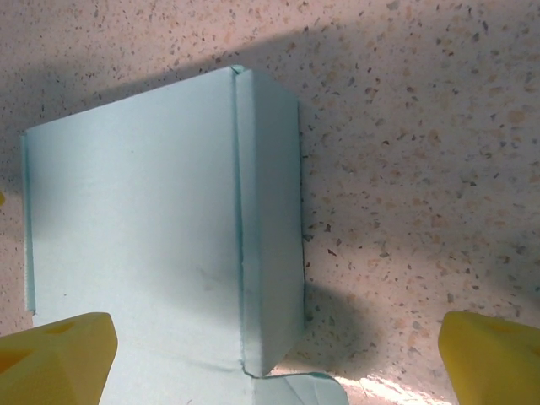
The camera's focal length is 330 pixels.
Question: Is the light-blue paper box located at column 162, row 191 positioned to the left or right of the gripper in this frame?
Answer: left

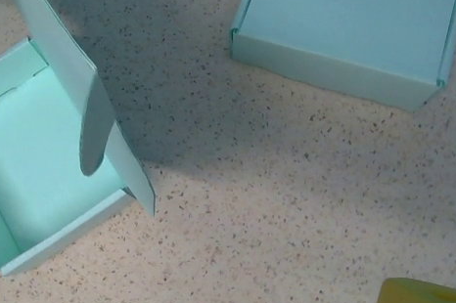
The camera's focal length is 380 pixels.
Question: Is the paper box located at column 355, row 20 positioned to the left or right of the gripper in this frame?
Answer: right

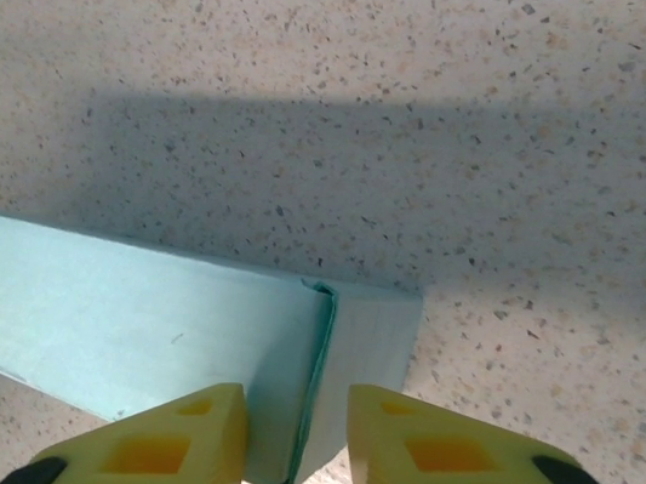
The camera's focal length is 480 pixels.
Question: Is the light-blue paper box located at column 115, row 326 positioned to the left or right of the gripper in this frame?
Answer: left

